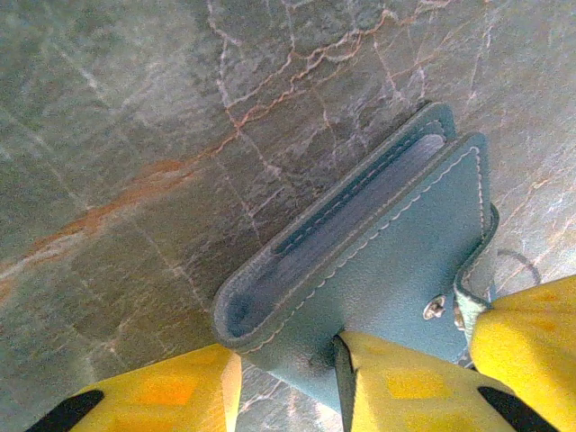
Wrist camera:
> Tell me the distance from the camera to the point at <357, 101>. No need to be exact. Don't use digits.
three inches
> I'd like to know which is nearer the camera: the point at <512, 234> or the point at <382, 166>.
the point at <382, 166>
> Determine the distance from the point at <382, 166> to the point at <151, 229>. No need to be exact. Don't use digits.
two inches
> How far into the scene is the point at <418, 161>, counting from the camera? No need to be exact. Don't use digits.
three inches
> Camera distance of the point at <330, 43>? No need to be exact. Don't use digits.
three inches
> Is the point at <151, 229> nearer than 1 inch to the camera or not? Return a boolean.
false
